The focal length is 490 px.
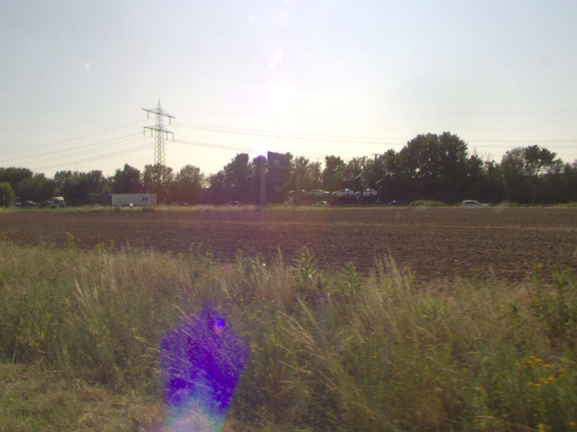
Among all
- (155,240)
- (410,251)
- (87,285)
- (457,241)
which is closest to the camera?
(87,285)

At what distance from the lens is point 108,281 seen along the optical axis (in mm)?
6316

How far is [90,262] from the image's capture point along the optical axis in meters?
8.09

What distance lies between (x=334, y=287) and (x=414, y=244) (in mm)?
7962

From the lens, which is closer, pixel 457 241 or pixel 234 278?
pixel 234 278

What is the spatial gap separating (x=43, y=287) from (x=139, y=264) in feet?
4.73

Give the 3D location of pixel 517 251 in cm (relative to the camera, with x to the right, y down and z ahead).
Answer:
(532, 79, 1213)

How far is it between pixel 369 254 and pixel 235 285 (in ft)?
19.8

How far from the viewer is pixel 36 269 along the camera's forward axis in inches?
312

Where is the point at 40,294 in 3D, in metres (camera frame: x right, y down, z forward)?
(-3.54, 1.09, 6.66)

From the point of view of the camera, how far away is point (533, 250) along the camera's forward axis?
12.4 m

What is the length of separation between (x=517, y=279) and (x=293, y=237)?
8.57 m

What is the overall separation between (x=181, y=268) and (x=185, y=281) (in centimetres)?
76

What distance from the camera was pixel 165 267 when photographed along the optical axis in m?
7.02

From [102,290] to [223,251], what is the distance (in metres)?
6.00

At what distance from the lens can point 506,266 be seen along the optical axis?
10.0 metres

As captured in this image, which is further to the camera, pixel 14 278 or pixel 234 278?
pixel 14 278

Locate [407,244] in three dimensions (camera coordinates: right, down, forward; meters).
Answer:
(3.23, 0.76, 13.88)

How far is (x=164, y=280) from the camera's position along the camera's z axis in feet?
22.1

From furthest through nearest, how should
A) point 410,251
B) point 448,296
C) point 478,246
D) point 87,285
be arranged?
point 478,246 > point 410,251 > point 87,285 > point 448,296

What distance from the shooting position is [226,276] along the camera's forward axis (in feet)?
20.6

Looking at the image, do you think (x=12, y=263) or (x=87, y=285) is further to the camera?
(x=12, y=263)

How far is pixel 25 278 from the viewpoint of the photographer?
296 inches
